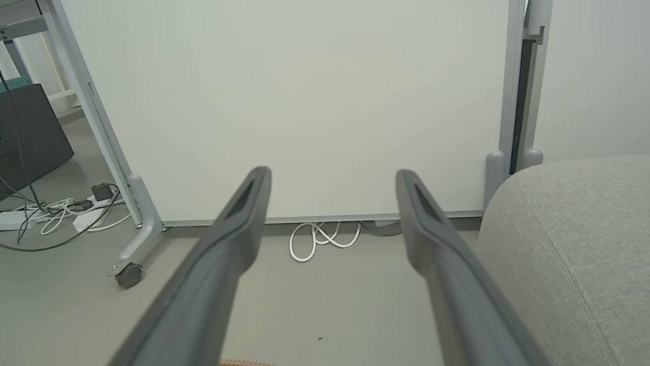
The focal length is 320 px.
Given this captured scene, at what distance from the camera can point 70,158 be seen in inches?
80.94

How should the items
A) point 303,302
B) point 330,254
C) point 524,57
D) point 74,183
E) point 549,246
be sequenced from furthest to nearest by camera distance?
point 74,183, point 330,254, point 303,302, point 524,57, point 549,246

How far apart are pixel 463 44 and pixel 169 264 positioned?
37.01 inches

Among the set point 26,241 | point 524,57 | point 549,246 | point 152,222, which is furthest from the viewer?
point 26,241

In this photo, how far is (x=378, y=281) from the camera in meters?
0.755

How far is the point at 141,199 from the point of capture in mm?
939

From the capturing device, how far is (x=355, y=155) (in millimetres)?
768

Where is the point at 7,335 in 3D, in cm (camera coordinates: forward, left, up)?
(78.3, 78.1, -37.7)

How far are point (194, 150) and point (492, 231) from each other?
0.716 meters

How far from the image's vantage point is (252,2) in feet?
2.059

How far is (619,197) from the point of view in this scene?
1.078 ft

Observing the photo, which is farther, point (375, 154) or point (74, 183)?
point (74, 183)

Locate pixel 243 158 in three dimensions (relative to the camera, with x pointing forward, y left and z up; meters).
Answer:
(0.826, 0.210, 0.064)

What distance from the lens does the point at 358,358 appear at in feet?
1.992

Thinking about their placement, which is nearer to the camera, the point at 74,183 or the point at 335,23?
the point at 335,23

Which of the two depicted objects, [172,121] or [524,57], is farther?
[172,121]

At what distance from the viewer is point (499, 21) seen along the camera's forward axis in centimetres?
57.1

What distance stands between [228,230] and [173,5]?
759mm

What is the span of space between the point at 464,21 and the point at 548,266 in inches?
19.01

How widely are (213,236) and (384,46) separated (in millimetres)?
639

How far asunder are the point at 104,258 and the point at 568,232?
1176mm

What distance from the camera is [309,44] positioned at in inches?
25.68

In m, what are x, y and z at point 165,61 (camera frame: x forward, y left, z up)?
(0.726, 0.371, 0.282)
